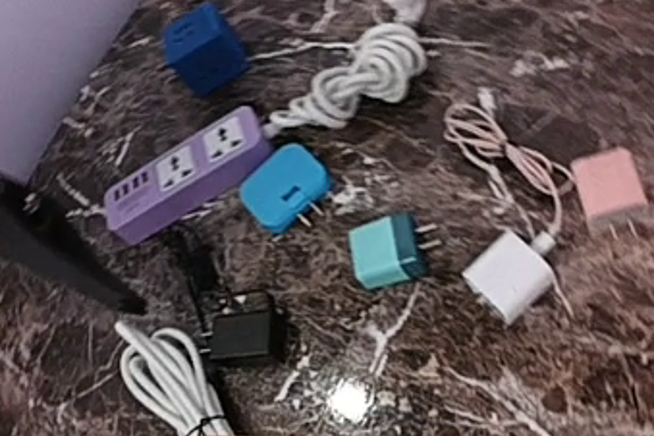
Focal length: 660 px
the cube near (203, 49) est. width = 6.2 cm.
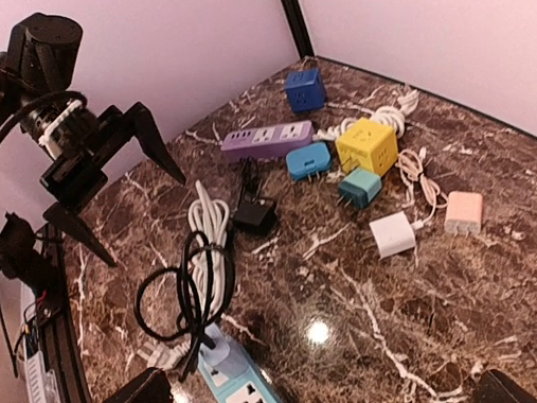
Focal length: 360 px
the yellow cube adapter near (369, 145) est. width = 8.6 cm.
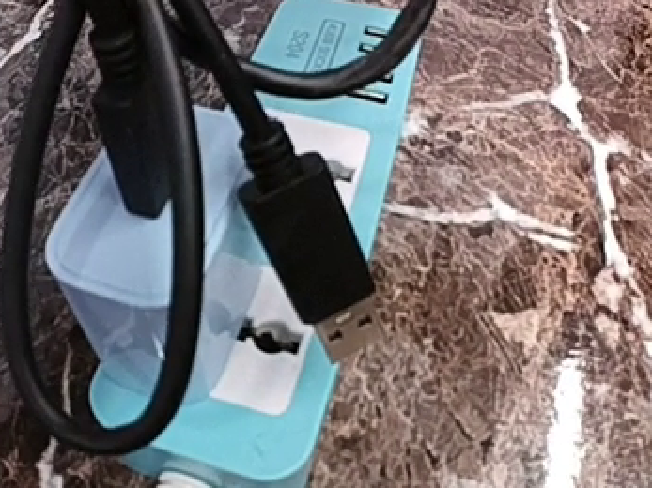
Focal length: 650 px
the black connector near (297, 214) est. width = 1.4 cm.
